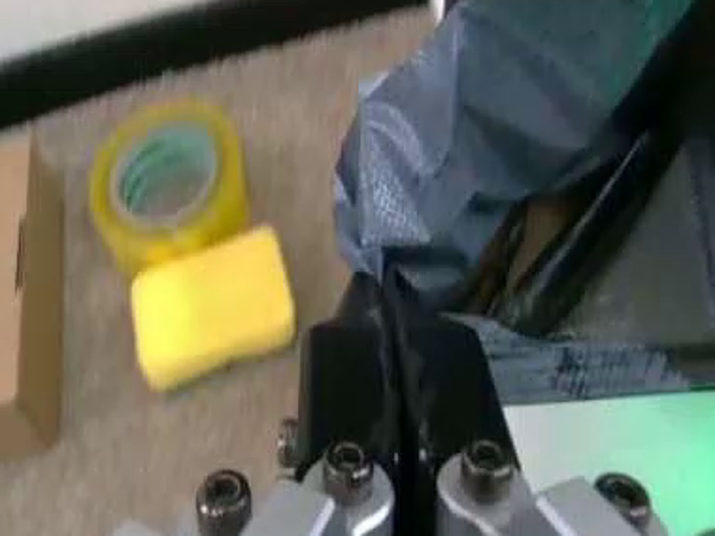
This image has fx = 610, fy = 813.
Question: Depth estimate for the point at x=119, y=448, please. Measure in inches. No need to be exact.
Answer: Somewhere near 16 inches.

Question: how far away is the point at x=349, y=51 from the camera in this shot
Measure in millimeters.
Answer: Roughly 586 millimeters.

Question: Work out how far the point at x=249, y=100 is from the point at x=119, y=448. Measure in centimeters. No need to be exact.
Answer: Around 26 centimeters, point to point.

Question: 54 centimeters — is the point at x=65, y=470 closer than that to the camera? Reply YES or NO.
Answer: YES.

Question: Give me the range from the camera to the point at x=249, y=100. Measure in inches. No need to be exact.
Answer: Looks like 22 inches.

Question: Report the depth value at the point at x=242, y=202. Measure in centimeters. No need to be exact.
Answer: 48 centimeters or so.

